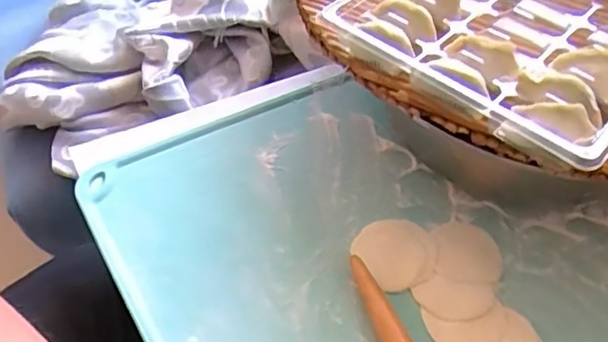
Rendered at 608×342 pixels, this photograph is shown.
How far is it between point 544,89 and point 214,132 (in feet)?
0.939

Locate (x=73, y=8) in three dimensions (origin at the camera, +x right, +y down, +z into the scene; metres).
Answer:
(-0.313, -0.221, 0.793)

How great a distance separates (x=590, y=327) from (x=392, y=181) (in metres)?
0.186

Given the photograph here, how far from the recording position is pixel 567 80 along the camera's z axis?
36.8 cm

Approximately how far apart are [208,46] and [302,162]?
284 mm

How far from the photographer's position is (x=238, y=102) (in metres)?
0.565

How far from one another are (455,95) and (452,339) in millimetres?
168

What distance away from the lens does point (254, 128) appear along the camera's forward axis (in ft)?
1.769

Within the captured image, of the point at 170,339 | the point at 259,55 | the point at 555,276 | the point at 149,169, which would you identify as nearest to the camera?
the point at 170,339

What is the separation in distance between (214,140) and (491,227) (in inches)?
9.85

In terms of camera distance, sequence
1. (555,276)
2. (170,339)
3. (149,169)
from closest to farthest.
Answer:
(170,339) < (555,276) < (149,169)

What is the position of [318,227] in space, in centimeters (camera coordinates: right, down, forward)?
(1.1, 4.6, 47.0)

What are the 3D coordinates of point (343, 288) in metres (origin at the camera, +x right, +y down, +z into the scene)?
(0.029, 0.087, 0.433)

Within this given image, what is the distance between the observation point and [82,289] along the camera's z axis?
0.524 meters

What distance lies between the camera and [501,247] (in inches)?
18.30

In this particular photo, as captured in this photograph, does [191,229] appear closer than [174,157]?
Yes

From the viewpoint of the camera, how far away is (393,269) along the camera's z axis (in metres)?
0.438

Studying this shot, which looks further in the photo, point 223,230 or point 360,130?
point 360,130

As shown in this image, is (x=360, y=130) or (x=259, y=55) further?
(x=259, y=55)

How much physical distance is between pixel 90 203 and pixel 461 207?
0.306 metres

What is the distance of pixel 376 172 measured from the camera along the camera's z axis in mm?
509

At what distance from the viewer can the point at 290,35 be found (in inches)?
26.74

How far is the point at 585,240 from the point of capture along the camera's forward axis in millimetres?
468
